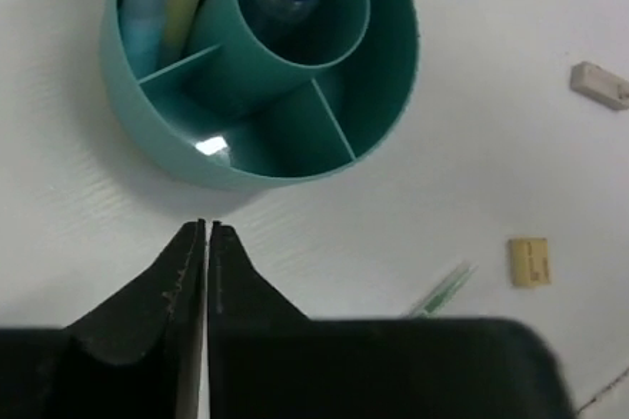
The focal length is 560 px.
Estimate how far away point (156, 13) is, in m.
0.25
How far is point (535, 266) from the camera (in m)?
0.38
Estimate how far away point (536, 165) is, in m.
0.41
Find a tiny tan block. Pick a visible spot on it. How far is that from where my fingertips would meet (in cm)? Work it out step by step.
Where the fingertips would meet: at (207, 236), depth ≈ 14.9 cm
Tiny tan block: at (531, 266), depth ≈ 38.2 cm
Forward = object depth − fingertip depth = 38.2 − 14.9 = 23.3 cm
Right of the fingertips ≈ 21.2 cm
Down from the fingertips ≈ 5.0 cm
Straight-line distance = √(forward² + right² + down²) = √(23.3² + 21.2² + 5.0²) = 31.9 cm
